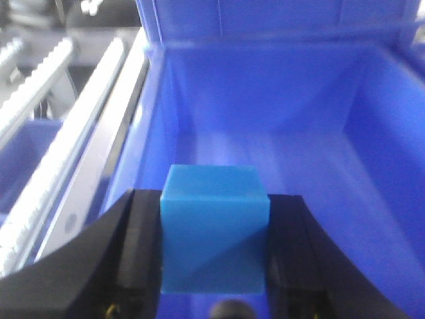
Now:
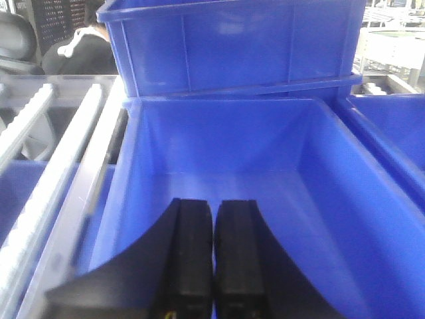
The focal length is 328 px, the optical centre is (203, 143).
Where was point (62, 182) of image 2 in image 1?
[81, 139]
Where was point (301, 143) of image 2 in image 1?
[350, 99]
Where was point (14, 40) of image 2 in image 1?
out of view
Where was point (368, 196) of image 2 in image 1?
out of view
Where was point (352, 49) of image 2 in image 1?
out of view
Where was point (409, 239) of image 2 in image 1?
out of view
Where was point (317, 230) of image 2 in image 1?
[369, 200]
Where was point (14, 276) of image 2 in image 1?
[27, 236]
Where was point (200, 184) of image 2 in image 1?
[230, 145]
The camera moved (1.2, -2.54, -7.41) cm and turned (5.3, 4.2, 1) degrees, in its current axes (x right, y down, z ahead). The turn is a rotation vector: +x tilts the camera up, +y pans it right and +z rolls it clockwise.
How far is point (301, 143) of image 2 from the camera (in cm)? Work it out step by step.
Match in image 1: (350, 99)
Lens distortion: small
Corrected for the turn = (350, 99) rotated by (-5.3, -4.2, -1) degrees = (320, 128)
Parallax in x = 320 - 301 = 19 px
Pixels from centre = 320 - 203 = 117 px
Depth = (focal length * move right - pixels from centre * move ahead) / parallax = (328 * 1.2 - 117 * (-7.41)) / 19 = (393.6 - (-866.97)) / 19 = 1260.57 / 19 = 66.3 cm
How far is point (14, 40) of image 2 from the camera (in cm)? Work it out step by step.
Match in image 1: out of view, so can't triangulate
Depth ≈ 104.2 cm
